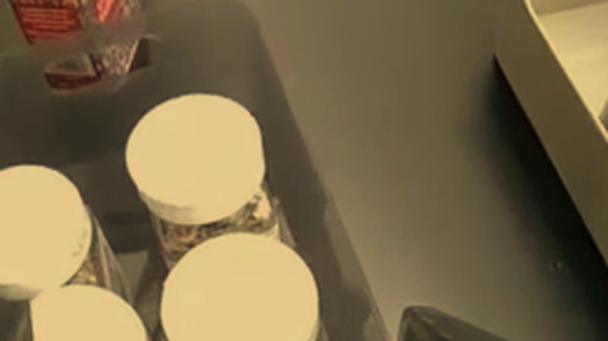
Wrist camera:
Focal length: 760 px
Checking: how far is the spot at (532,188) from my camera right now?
roughly 36.6 cm
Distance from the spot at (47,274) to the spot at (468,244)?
roughly 19.5 cm
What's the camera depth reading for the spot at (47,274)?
roughly 22.4 cm
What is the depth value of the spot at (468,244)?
roughly 35.0 cm
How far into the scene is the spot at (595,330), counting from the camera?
roughly 32.7 cm
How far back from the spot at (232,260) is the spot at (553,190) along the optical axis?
roughly 14.3 cm
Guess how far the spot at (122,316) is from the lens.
roughly 21.5 cm
